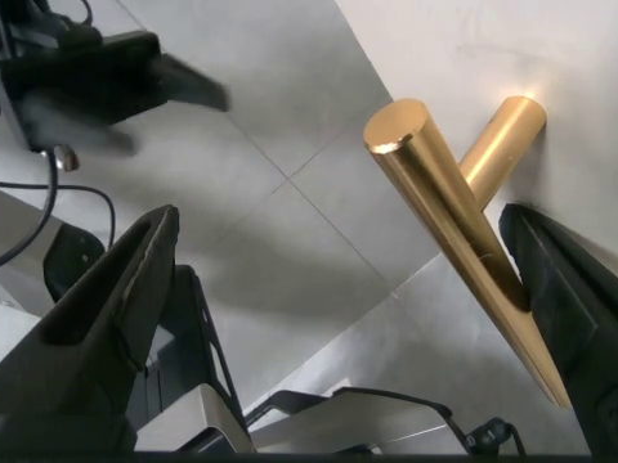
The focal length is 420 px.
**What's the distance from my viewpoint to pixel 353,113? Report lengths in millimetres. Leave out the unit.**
622

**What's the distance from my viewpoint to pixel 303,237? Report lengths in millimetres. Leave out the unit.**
739

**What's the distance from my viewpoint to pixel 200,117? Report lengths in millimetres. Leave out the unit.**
560

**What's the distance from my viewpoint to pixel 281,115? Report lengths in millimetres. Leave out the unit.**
589

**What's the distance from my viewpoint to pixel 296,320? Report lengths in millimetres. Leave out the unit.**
869

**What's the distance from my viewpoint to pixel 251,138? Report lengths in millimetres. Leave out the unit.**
598

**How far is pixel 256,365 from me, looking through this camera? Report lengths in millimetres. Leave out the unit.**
927

